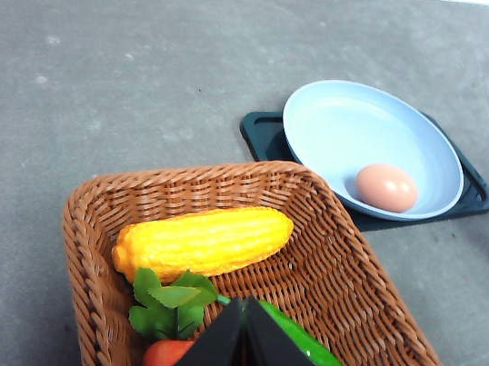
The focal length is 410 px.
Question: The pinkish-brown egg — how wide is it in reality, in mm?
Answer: It measures about 58 millimetres.

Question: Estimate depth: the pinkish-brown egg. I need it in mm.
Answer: That's 385 millimetres.

